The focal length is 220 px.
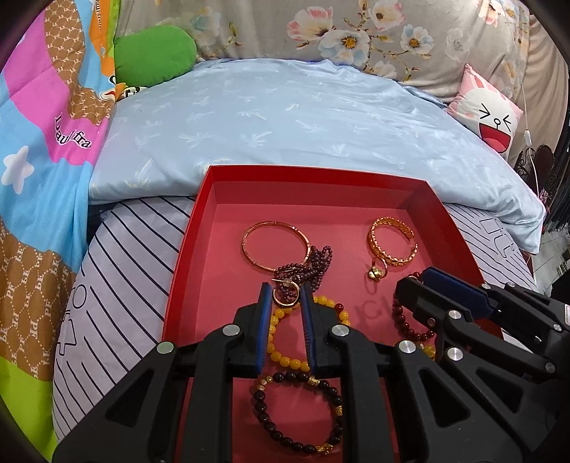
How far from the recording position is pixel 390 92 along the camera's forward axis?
0.611m

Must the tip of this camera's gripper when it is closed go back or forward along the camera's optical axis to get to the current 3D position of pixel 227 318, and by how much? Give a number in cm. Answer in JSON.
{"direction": "forward", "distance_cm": 2.1}

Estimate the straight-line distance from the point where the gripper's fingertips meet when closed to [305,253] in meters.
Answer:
0.070

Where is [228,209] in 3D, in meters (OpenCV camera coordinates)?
(-0.059, -0.023, 0.221)

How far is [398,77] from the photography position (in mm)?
744

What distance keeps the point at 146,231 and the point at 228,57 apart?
0.862 metres

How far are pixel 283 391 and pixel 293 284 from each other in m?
0.084

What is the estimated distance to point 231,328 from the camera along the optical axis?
0.249 ft

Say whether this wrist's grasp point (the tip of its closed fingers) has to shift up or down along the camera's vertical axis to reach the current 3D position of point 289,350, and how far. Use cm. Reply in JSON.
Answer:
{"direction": "down", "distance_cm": 5.0}

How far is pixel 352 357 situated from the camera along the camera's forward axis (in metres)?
0.062

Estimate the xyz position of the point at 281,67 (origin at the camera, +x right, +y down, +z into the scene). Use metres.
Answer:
(-0.013, -0.594, 0.630)

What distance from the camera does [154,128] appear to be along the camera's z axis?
0.880ft

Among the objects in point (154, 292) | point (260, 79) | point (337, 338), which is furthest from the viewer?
point (260, 79)

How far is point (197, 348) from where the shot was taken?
0.067 meters

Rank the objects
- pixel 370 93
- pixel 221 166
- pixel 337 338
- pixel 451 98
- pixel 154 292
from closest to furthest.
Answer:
pixel 337 338 → pixel 154 292 → pixel 221 166 → pixel 370 93 → pixel 451 98

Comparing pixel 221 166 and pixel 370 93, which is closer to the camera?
pixel 221 166

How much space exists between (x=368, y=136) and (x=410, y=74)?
0.860 meters

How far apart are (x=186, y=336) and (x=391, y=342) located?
154 mm

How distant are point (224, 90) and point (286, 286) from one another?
45.3 cm

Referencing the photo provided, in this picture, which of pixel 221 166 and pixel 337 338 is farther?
pixel 221 166

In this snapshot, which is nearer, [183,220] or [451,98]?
[183,220]

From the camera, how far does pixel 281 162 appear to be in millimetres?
230

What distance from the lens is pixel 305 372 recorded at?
12.7 cm

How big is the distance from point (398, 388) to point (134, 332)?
18.1 cm

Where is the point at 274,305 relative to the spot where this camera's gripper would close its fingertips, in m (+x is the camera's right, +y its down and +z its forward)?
(-0.008, 0.022, 0.031)

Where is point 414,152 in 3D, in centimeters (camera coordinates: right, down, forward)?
(21.0, -12.8, 29.4)

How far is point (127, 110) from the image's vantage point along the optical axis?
336 mm
